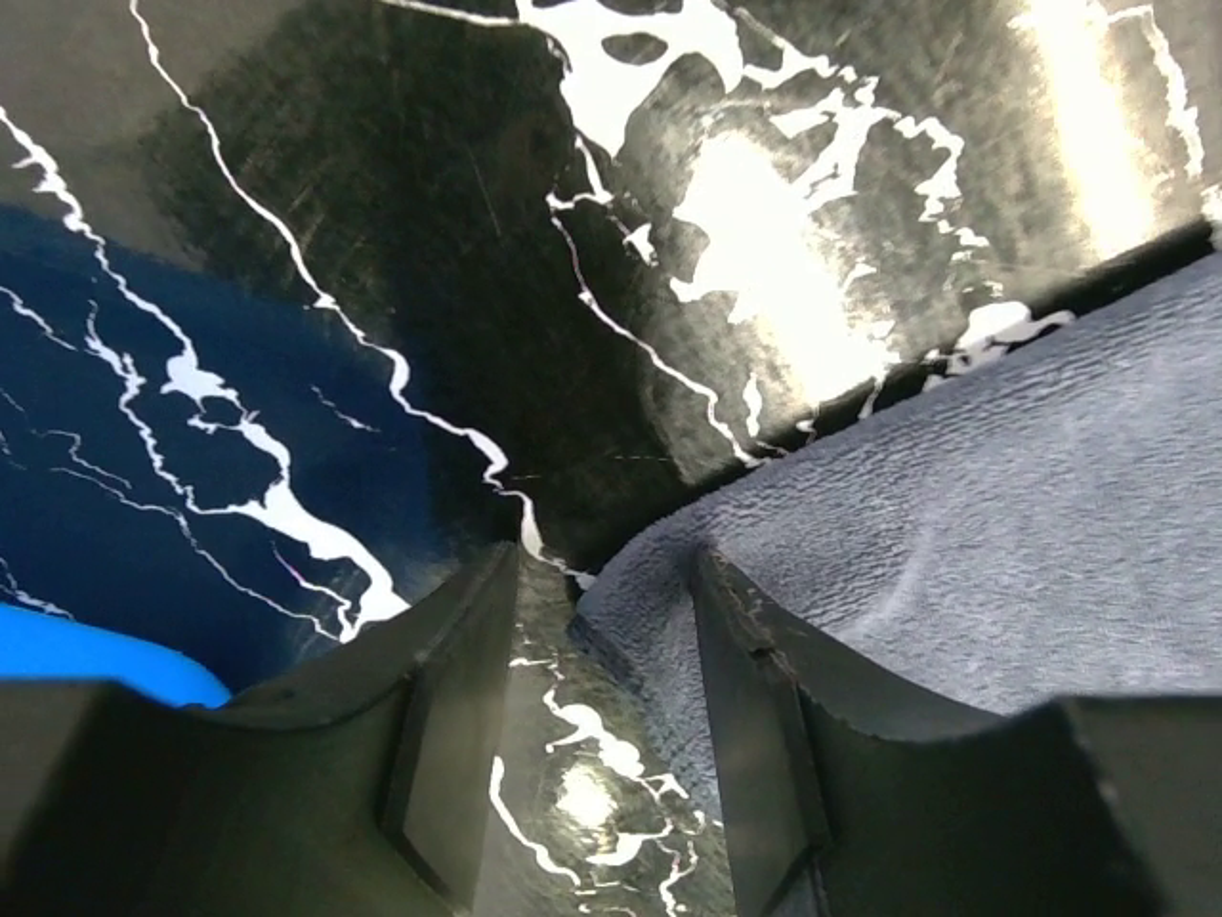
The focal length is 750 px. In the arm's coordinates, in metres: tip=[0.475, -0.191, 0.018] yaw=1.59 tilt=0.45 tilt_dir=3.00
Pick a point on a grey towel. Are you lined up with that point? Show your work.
Grey towel: pixel (1007, 535)
Where the gripper would land: (603, 552)
Gap right in the image ≈ 0.080 m
Gap up in the image ≈ 0.006 m
Image right, in the arm's axes = (cos(yaw), sin(yaw)) = (cos(1.59), sin(1.59)) = (-0.019, 1.000)
Image up, in the arm's axes = (-sin(yaw), cos(yaw)) = (-1.000, -0.019)
Move = gap right × image right + gap up × image up = 0.080 × (-0.019, 1.000) + 0.006 × (-1.000, -0.019) = (-0.008, 0.080) m
Target = tip + move = (0.475, -0.191) + (-0.008, 0.080) = (0.467, -0.111) m
Length of the move = √((-0.008)² + 0.080²) = 0.080 m
Lined up (within 0.02 m)? 0.080 ≥ 0.02, so no
